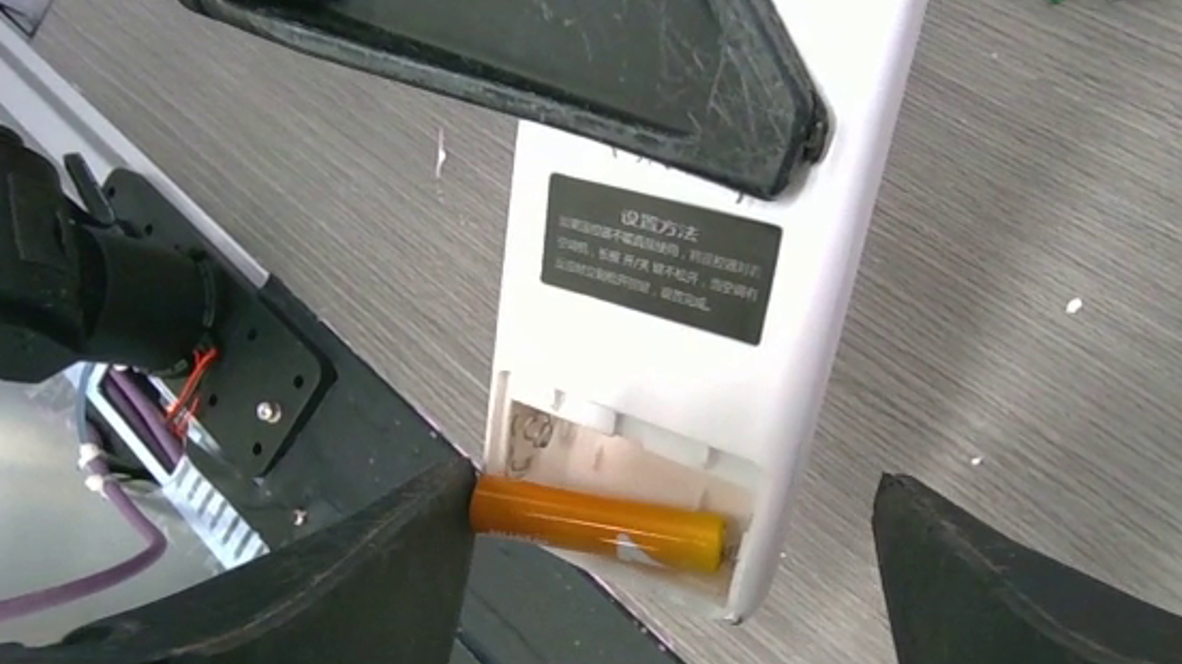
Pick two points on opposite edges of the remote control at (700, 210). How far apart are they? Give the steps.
True size ≈ 5.1 cm
Opposite edges: (517, 163), (858, 252)
Size in pixels = sqrt((858 - 517)^2 + (252 - 163)^2) = 352 px
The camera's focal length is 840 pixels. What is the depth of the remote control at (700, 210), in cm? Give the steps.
Distance = focal length * true size / size in pixels = 840 * 5.1 / 352 = 12.2 cm
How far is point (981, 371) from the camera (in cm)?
29.1
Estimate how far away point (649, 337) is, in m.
0.121
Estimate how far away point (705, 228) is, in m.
0.113
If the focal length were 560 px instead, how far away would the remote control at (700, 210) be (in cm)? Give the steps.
Distance = focal length * true size / size in pixels = 560 * 5.1 / 352 = 8.1 cm
